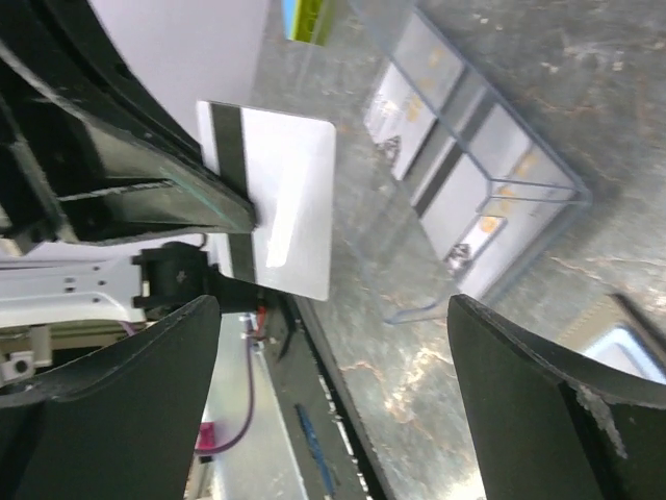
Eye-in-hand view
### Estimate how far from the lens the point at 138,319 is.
18.7 inches

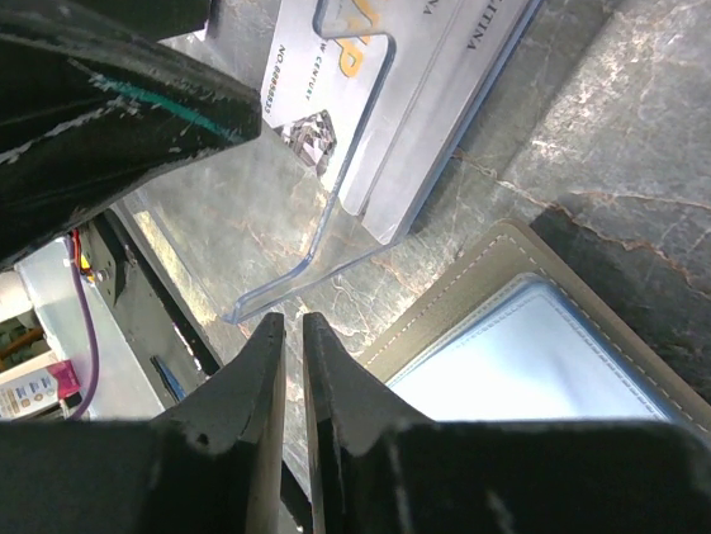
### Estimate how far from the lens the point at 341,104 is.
6.6 inches

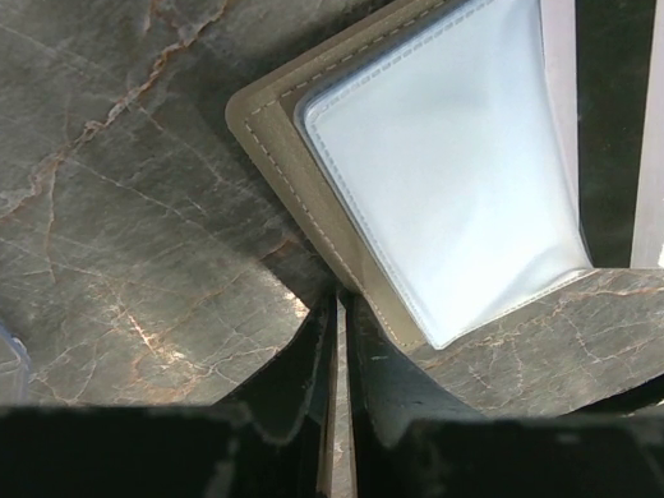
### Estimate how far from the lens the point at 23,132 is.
3.8 inches

